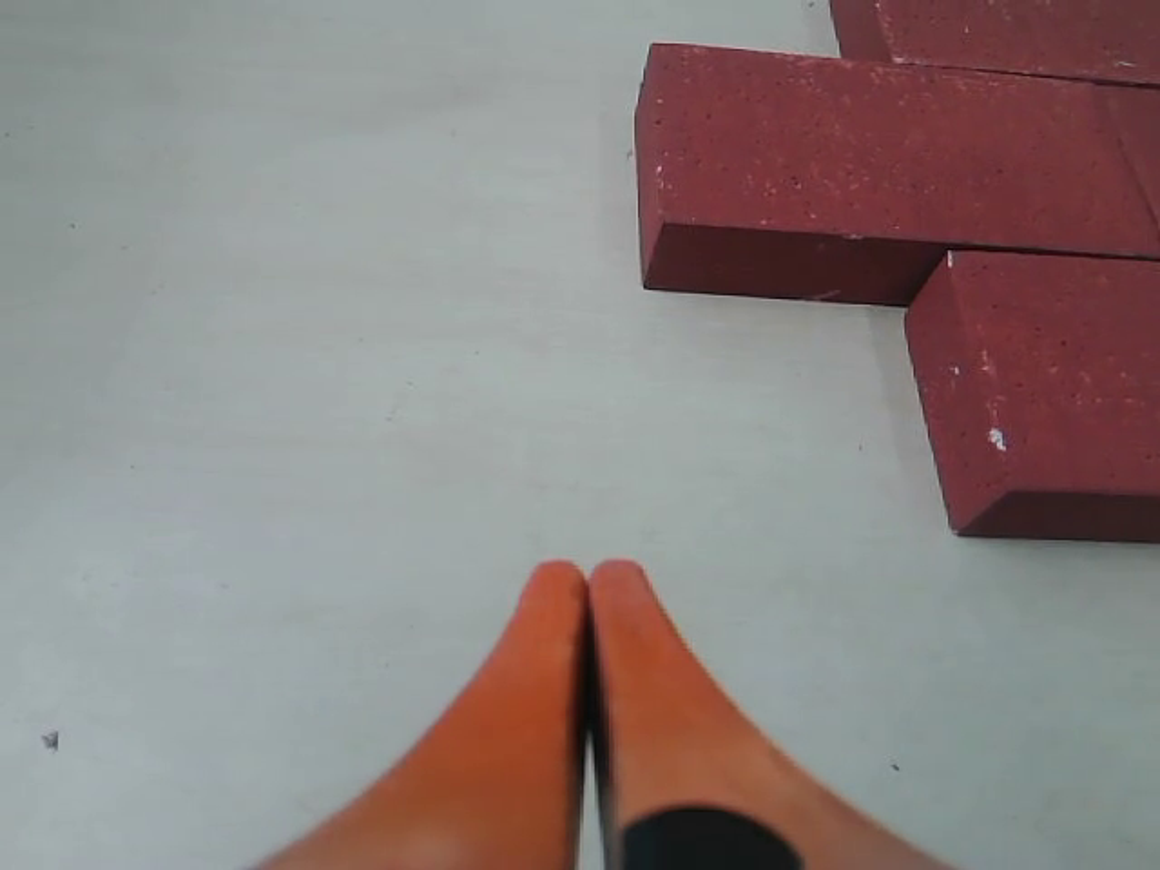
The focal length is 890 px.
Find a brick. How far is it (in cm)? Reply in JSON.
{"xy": [1034, 348], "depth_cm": 37.8}
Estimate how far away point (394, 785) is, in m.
0.07
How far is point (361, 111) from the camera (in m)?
0.47
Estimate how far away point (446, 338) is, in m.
0.41
